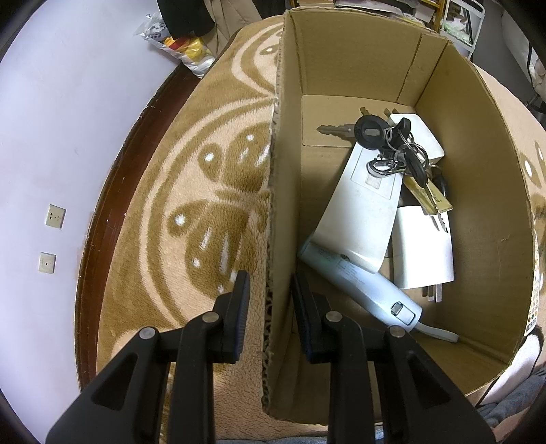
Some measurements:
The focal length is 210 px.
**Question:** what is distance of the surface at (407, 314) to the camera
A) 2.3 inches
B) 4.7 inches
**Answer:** B) 4.7 inches

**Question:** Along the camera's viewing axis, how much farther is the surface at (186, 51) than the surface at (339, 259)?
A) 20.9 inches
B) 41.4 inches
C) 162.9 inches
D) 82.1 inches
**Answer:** A) 20.9 inches

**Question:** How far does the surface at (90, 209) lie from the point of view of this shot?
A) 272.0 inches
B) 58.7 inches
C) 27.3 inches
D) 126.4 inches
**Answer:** C) 27.3 inches

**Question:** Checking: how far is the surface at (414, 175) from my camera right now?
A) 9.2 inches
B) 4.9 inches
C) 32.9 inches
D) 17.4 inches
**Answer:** B) 4.9 inches

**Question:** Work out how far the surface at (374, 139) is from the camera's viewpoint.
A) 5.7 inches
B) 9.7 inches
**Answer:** A) 5.7 inches

